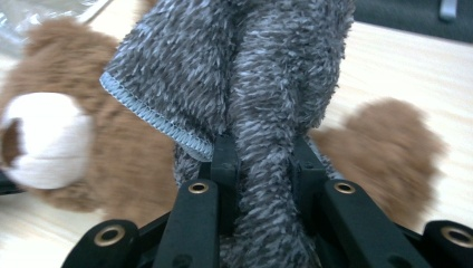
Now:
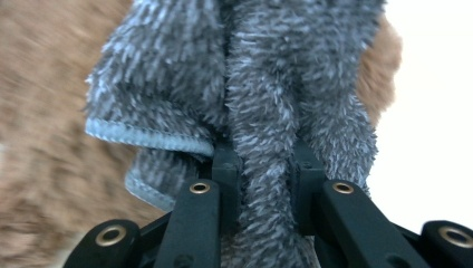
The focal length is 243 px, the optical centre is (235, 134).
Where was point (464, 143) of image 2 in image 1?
out of view
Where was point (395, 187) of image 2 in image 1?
hidden
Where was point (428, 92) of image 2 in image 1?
[456, 147]
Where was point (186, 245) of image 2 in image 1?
on the gripper
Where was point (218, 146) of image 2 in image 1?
on the gripper
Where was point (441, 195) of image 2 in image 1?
out of view
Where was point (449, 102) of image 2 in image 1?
out of view
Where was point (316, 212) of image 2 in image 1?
on the gripper
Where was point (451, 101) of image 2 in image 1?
out of view
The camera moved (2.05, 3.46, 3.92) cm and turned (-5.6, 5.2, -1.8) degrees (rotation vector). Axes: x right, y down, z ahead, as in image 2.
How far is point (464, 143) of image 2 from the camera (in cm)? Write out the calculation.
Match in image 1: out of view, so can't triangulate
Depth by eye ≈ 20.4 cm
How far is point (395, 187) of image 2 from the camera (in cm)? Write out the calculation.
Match in image 1: hidden, so can't triangulate
Depth by eye ≈ 18.5 cm
